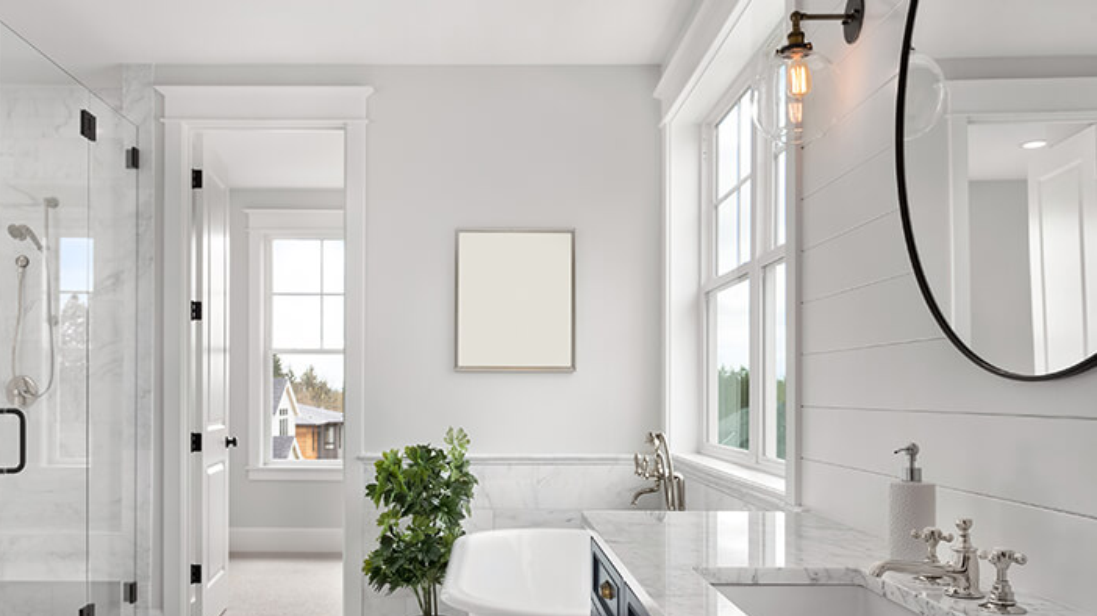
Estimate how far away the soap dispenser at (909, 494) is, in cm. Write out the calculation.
Edge pixels: (913, 442), (911, 560)
Real size ≈ 19.5 cm
Apparent size = √((913 - 911)² + (560 - 442)²) = 118 px
Focal length ≈ 870 px
Depth = focal length × real size / apparent size = 870 × 19.5 / 118 = 143.8 cm
